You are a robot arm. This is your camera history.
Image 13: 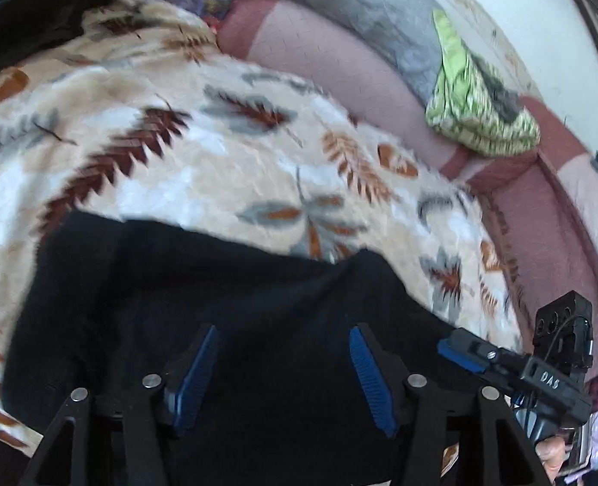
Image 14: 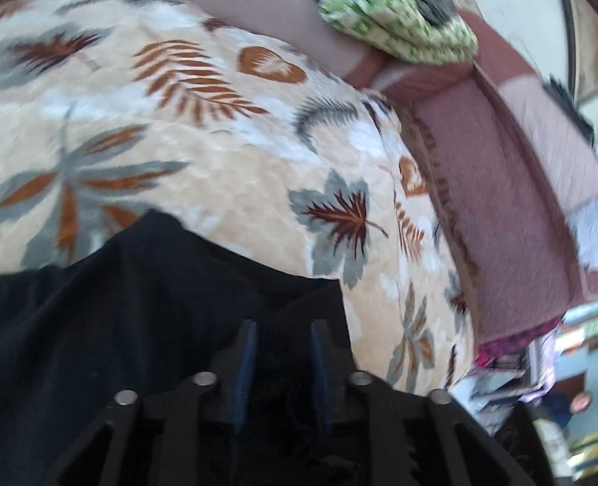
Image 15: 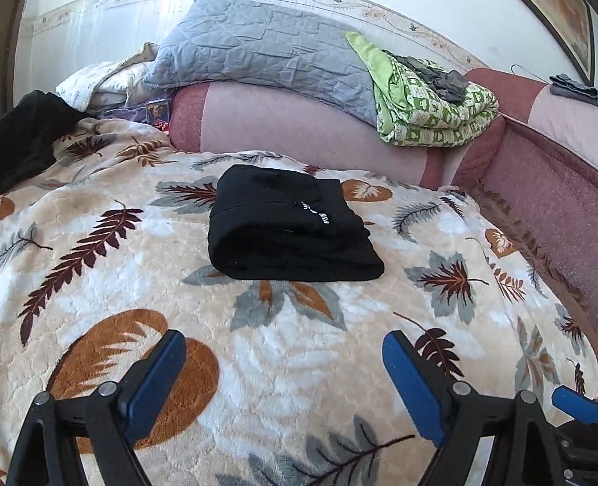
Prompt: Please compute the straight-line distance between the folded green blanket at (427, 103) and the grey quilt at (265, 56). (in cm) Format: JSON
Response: {"answer_cm": 39.2}

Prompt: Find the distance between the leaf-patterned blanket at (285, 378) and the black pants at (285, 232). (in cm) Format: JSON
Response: {"answer_cm": 13.3}

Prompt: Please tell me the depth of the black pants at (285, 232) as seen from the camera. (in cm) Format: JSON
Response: {"answer_cm": 25.2}

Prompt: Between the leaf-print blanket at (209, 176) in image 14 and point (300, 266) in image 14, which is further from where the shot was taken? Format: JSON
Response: {"answer": "point (300, 266) in image 14"}

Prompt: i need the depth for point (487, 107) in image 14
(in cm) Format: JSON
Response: {"answer_cm": 53.9}

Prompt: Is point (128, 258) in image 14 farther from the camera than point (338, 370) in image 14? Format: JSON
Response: {"answer": true}

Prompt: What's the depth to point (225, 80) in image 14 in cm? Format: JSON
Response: {"answer_cm": 24.9}

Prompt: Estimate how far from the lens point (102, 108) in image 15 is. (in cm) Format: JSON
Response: {"answer_cm": 48.5}

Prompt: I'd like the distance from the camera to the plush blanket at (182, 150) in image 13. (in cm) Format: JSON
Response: {"answer_cm": 22.9}

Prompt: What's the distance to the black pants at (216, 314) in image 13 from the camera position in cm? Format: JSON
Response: {"answer_cm": 14.2}

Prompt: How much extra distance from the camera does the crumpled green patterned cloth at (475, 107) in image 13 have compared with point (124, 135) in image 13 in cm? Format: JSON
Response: {"answer_cm": 26.2}

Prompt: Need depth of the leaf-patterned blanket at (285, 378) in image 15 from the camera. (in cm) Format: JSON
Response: {"answer_cm": 17.3}

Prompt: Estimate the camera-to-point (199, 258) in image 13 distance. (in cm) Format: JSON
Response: {"answer_cm": 14.4}

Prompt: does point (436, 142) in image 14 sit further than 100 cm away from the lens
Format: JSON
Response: {"answer": false}

